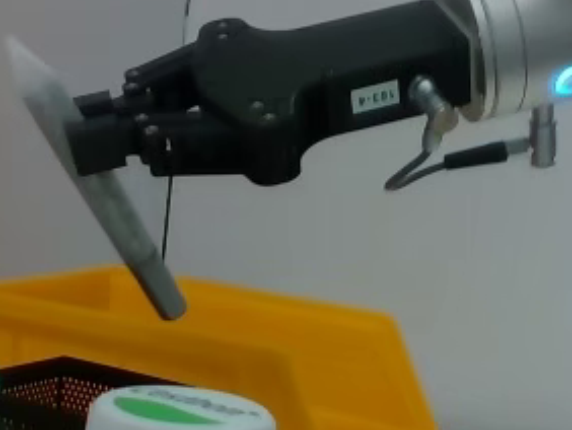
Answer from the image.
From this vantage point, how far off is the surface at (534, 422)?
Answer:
89.8 centimetres
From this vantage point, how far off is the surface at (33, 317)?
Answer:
59.3 centimetres
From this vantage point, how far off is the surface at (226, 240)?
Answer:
95.8 centimetres
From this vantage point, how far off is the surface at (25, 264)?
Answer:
78.7 centimetres
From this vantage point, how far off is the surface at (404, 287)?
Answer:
92.0 centimetres
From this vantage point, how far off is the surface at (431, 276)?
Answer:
91.4 centimetres
